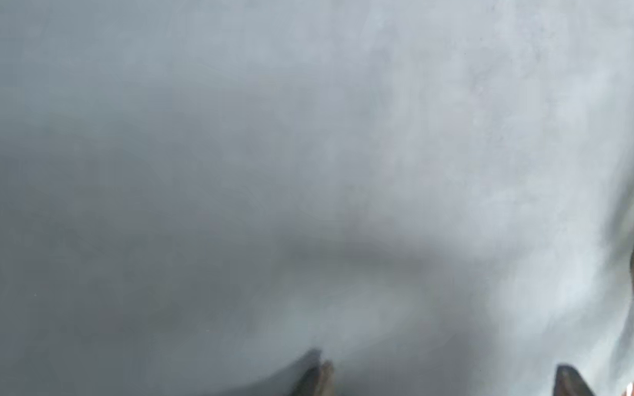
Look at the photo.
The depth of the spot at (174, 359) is 90mm.
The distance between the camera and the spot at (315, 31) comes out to 85mm.
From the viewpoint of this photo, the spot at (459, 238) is 108mm away.
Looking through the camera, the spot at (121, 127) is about 80mm away.
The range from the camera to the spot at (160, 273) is 87mm.
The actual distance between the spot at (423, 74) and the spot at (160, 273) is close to 52mm.
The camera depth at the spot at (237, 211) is 89mm.
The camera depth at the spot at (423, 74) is 93mm.
